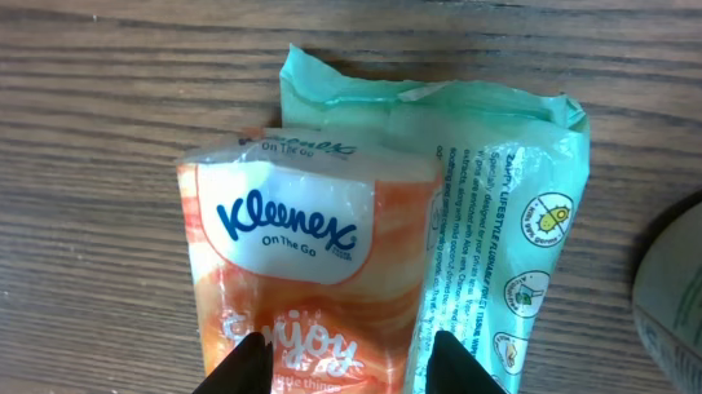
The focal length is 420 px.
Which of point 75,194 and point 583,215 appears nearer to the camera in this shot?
point 583,215

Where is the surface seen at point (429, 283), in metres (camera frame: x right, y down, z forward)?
(0.020, 0.022, 0.108)

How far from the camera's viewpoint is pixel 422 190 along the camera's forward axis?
0.081 meters

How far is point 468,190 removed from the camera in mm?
96

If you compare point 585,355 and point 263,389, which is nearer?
point 263,389

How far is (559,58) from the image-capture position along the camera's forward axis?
0.111 m

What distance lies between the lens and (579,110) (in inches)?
3.82

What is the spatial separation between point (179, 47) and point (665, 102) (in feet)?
0.445

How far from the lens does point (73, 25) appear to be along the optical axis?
0.128 m

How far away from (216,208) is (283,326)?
1.16 inches

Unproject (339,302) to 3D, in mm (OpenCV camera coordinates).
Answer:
(-2, 22, 87)

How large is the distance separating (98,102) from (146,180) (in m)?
0.029

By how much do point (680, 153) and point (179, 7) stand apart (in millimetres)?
145

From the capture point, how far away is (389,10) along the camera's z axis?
11.4 cm

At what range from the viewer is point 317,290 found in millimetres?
87

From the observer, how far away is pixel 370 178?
0.259 ft

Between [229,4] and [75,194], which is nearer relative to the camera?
[229,4]

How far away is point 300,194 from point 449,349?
0.041 meters

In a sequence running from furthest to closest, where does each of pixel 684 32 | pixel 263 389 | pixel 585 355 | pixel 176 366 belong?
pixel 176 366
pixel 585 355
pixel 684 32
pixel 263 389

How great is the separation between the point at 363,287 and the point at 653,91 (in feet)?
0.302

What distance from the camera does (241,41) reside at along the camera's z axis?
4.81 inches

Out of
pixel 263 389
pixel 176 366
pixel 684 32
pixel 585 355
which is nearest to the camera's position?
pixel 263 389

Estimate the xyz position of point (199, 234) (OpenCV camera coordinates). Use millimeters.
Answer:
(-33, 8, 90)
